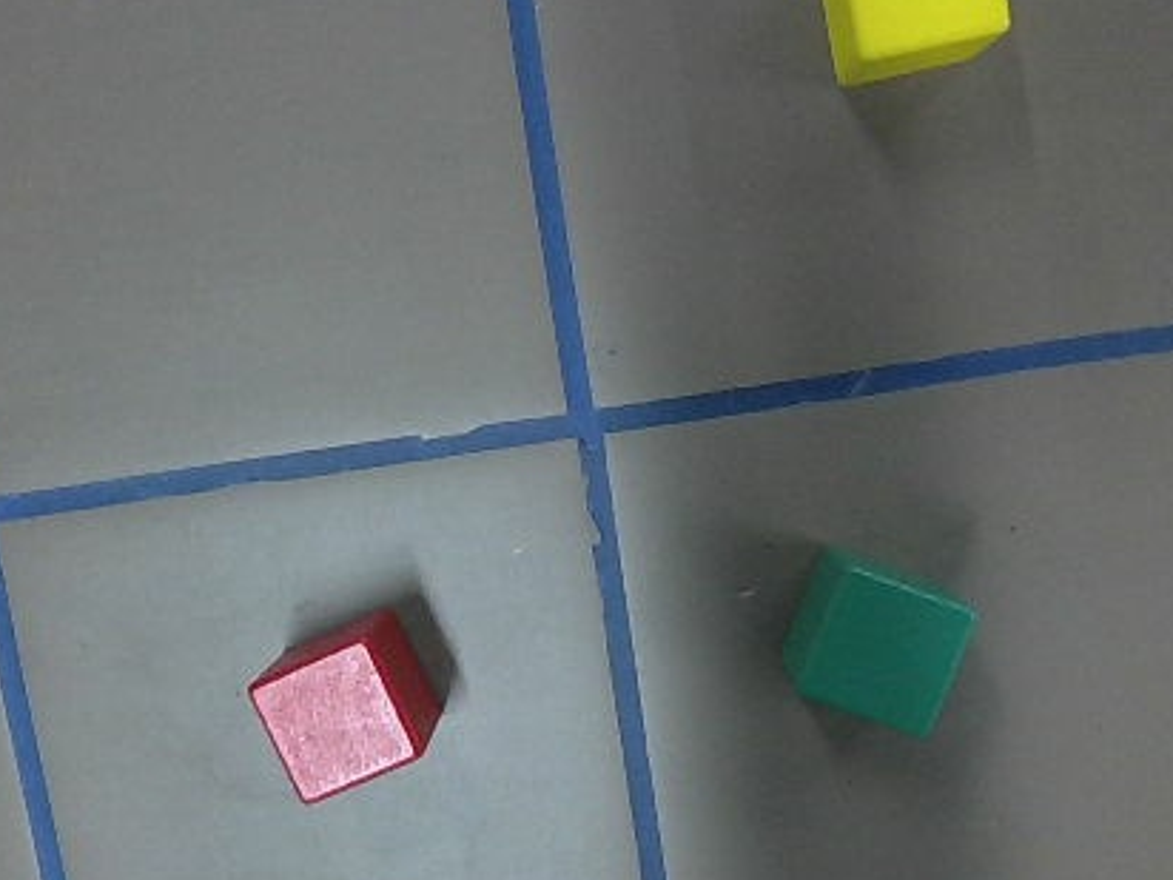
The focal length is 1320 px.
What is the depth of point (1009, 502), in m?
0.50
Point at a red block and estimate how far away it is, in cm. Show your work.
Position in the image: (348, 707)
Endpoints: (316, 638), (382, 774)
Span in pixels = √((382 − 316)² + (774 − 638)²) = 151 px
Real span ≈ 5.5 cm
Distance from the camera = focal length × real span / span in pixels = 1320 × 5.5 / 151 = 48.1 cm
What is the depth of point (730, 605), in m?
0.51
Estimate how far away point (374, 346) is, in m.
0.50
